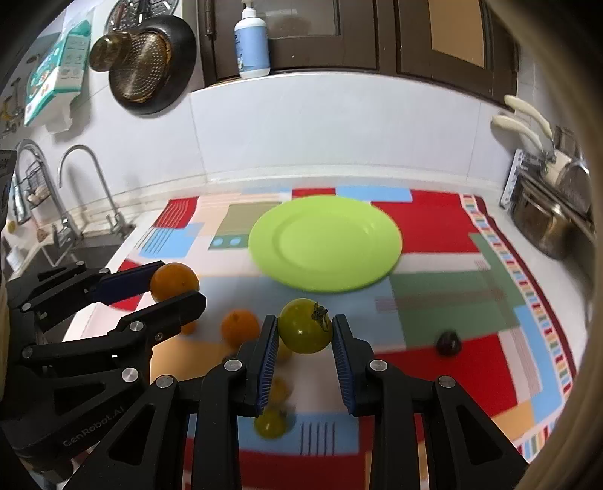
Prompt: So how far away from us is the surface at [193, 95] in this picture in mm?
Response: 322

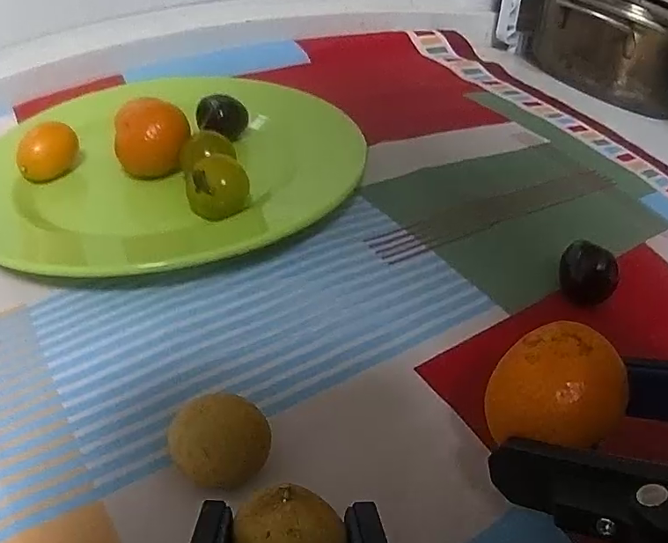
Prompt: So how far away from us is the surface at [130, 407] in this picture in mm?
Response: 161

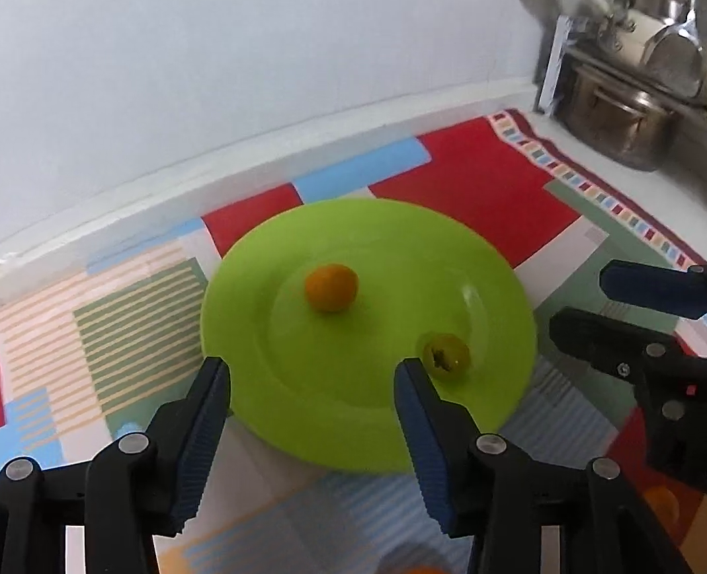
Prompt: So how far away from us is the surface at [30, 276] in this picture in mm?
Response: 239

